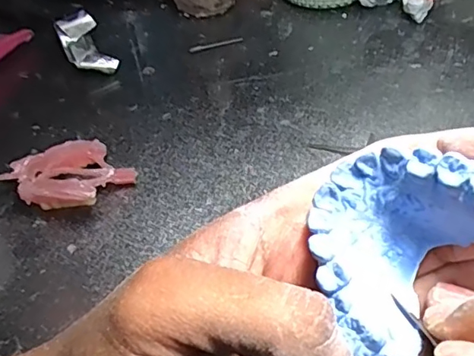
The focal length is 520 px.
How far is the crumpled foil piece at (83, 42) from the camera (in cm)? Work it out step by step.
Edges: (74, 13), (110, 74)
Real size ≈ 5.9 cm
Apparent size = √((110 − 74)² + (74 − 13)²) = 71 px
Depth = focal length × real size / apparent size = 520 × 5.9 / 71 = 43.2 cm
